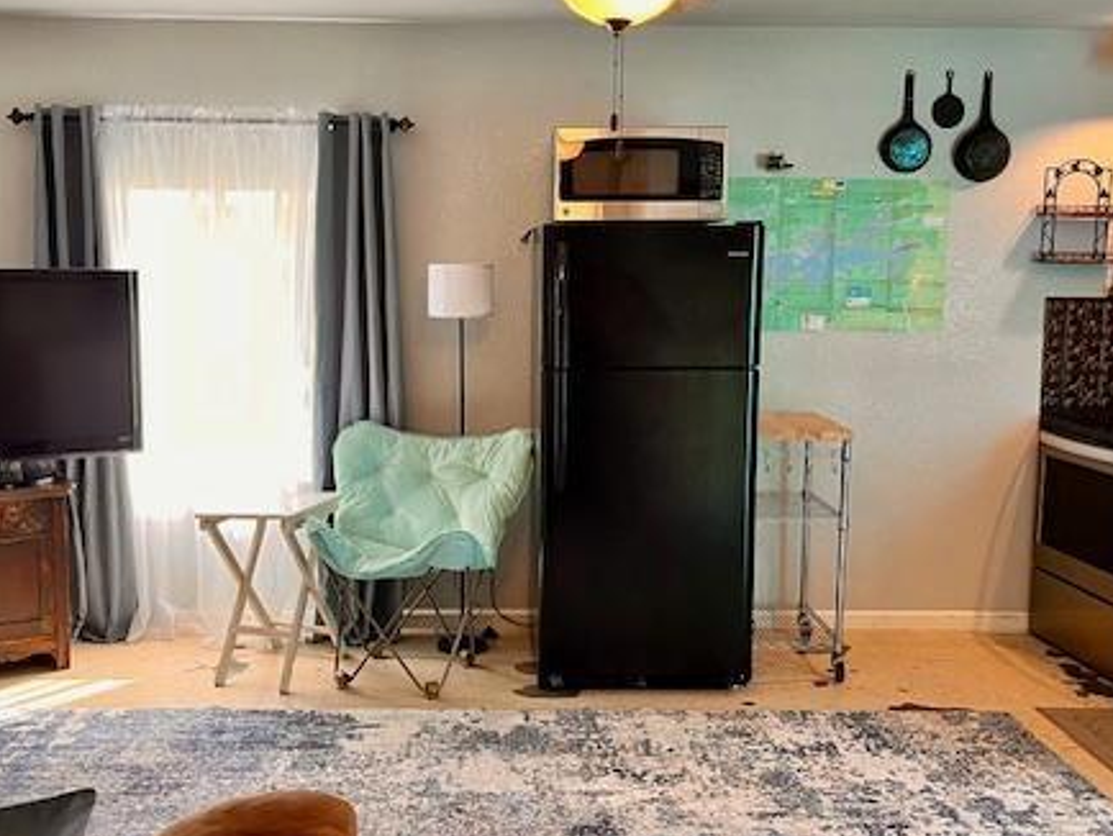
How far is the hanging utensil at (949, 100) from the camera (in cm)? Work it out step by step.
Endpoints: (954, 72), (933, 123)
Physical span ≈ 22.5 cm
Span in the image = sqrt((954 - 933)^2 + (123 - 72)^2) = 55 px
Focal length ≈ 1150 px
Depth = focal length * physical span / span in the image = 1150 * 22.5 / 55 = 470.5 cm
